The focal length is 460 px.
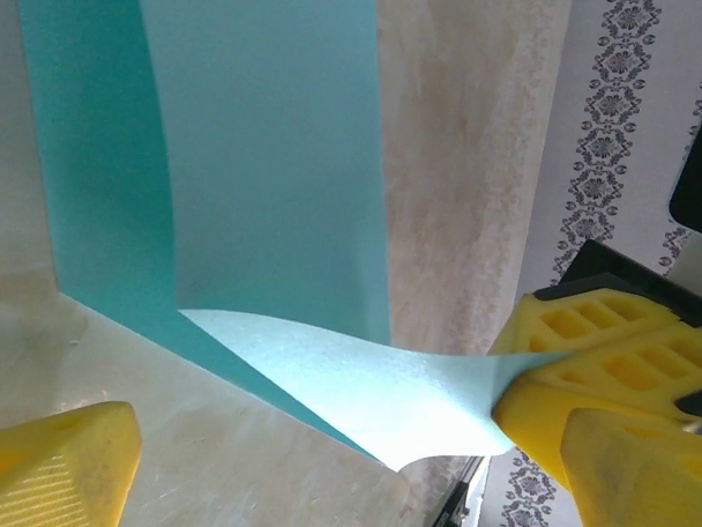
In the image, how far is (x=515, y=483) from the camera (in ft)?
2.43

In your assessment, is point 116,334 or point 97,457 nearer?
point 97,457

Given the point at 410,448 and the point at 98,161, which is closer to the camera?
the point at 98,161

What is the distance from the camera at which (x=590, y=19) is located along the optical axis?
0.66 m

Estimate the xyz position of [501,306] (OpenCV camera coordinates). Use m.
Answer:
(0.184, 0.053, 0.557)

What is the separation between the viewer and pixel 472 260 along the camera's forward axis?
1.274 ft

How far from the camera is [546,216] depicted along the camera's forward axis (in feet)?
2.27

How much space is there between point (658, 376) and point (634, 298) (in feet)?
0.12

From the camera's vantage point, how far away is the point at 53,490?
68mm

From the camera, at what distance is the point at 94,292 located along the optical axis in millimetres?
96

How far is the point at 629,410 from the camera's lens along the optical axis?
9.8 cm

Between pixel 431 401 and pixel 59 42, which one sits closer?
pixel 59 42

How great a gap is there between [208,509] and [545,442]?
106 mm

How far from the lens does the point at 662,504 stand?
0.07 metres

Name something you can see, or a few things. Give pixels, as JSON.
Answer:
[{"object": "paper plane", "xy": [263, 212]}]

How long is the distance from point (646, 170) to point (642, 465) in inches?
27.07

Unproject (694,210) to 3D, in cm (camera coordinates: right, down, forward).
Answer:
(11.0, -1.7, 14.4)

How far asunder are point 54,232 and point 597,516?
0.378 feet
